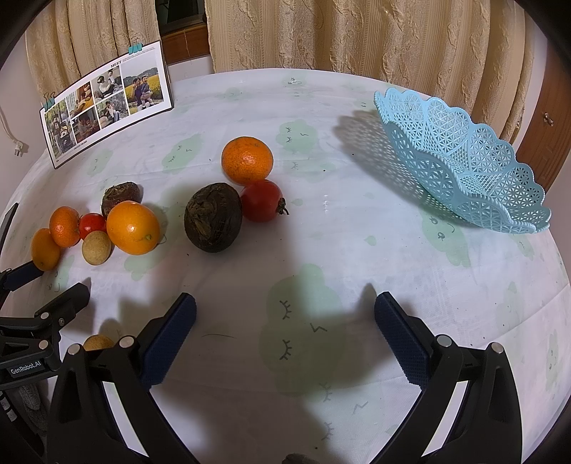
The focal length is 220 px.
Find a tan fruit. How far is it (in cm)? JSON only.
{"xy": [96, 248], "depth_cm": 11.6}
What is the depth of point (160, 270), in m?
0.126
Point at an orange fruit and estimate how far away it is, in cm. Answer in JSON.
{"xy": [246, 158], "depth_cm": 14.9}
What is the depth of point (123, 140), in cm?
25.1
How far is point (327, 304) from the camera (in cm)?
11.2
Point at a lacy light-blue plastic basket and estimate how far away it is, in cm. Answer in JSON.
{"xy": [456, 158], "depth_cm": 19.8}
